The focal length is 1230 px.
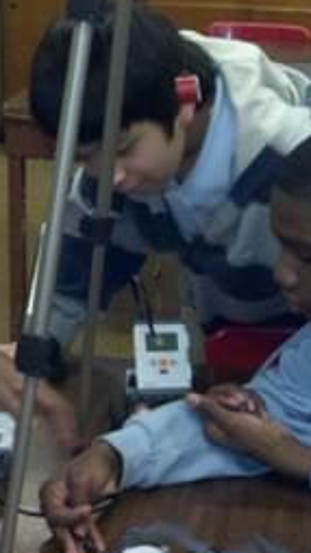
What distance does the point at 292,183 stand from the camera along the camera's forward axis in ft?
4.10

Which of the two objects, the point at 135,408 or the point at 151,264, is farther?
the point at 151,264

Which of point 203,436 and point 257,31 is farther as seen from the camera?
point 257,31

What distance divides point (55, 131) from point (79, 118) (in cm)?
8

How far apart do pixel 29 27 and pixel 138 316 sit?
3.38 meters

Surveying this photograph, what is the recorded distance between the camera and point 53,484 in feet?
3.93

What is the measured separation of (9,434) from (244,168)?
1.72 feet

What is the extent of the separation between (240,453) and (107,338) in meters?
0.30

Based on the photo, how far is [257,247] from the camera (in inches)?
63.0

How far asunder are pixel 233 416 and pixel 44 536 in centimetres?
23

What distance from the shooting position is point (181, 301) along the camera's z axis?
171 centimetres

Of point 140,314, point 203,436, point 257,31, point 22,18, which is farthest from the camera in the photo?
point 22,18

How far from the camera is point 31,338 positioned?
40.2 inches

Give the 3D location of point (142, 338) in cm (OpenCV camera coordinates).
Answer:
(-2, 7, 152)

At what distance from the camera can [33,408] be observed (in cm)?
105

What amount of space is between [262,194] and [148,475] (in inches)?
18.4

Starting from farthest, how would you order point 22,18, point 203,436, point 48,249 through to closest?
point 22,18 > point 203,436 > point 48,249

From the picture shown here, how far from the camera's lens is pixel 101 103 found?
1.25 m

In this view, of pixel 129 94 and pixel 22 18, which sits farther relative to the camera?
pixel 22 18

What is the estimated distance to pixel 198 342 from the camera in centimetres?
161

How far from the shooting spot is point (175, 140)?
157 cm

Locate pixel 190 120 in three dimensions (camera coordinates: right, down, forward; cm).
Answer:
(5, -21, 162)

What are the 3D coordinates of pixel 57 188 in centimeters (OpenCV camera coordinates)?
(-8, -7, 103)
